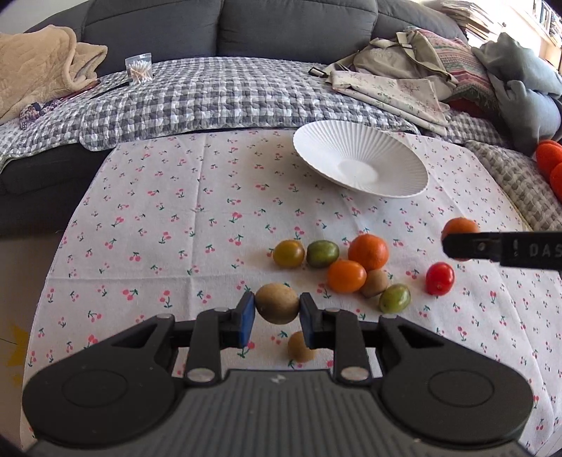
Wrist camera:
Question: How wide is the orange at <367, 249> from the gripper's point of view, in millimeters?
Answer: 41

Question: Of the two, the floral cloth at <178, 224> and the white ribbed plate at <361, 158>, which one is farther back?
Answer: white ribbed plate

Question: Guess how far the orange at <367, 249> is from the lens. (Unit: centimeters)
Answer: 24.9

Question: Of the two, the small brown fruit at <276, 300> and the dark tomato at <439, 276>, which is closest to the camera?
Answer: small brown fruit

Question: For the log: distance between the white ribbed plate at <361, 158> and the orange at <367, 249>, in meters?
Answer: 0.226

